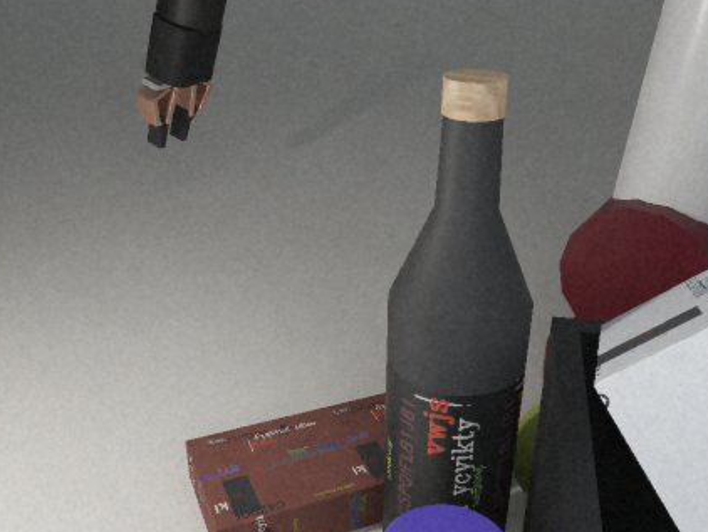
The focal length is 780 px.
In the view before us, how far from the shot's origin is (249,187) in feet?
3.61

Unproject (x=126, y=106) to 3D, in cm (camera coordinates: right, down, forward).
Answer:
(-42.9, -30.0, 149.3)

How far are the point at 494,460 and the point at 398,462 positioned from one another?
0.174ft

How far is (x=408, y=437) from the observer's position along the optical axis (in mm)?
418

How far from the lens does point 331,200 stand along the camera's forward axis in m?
1.05

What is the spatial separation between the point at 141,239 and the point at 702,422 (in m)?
0.77

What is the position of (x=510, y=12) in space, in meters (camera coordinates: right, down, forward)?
(0.503, -0.811, 2.547)

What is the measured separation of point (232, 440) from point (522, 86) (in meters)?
1.28

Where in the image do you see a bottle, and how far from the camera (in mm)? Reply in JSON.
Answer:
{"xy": [458, 324], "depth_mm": 377}

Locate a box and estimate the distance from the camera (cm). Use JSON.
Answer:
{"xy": [291, 479], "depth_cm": 50.5}

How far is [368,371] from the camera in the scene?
0.68 meters

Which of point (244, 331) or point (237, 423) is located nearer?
point (237, 423)

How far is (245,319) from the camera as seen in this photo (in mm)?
764

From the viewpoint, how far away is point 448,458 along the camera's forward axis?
1.348ft

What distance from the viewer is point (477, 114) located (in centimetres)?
35.4

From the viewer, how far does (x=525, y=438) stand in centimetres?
50.9

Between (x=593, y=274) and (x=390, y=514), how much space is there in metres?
0.24
